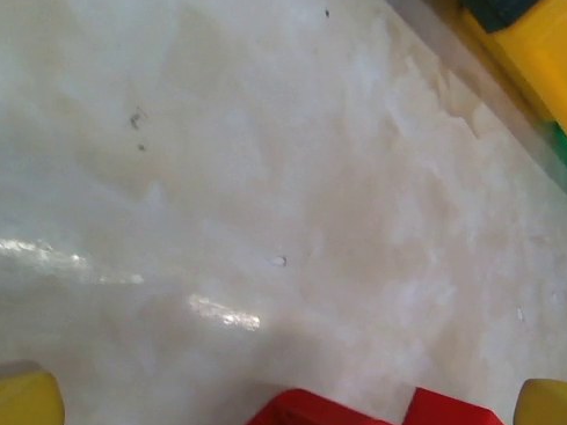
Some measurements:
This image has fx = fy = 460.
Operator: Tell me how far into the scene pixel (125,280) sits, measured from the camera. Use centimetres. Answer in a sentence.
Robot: Seen from the camera, pixel (125,280) lies at a depth of 10.9cm.
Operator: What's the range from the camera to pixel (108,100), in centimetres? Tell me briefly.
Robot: The distance between the lens and pixel (108,100) is 10.7cm.
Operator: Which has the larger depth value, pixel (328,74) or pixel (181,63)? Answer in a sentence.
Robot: Of pixel (328,74) and pixel (181,63), the one sitting further away is pixel (328,74).
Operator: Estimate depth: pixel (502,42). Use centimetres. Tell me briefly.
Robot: The photo places pixel (502,42) at a depth of 17.8cm.
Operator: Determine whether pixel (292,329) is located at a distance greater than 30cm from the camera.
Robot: Nope.
